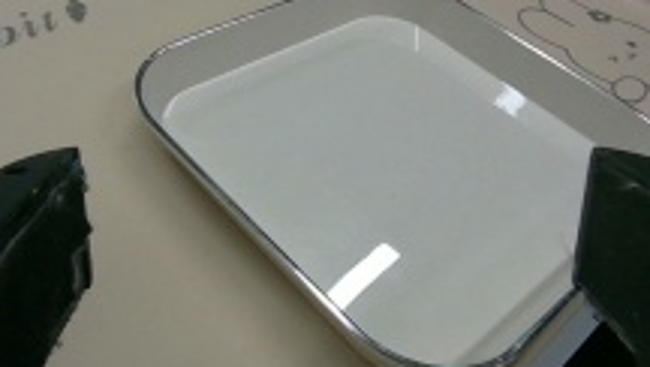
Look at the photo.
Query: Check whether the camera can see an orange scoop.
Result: Nope
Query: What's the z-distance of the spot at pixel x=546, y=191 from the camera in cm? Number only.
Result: 25.2
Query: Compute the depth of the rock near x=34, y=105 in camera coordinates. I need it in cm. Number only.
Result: Not in view
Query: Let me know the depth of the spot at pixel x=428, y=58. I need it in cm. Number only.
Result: 29.7
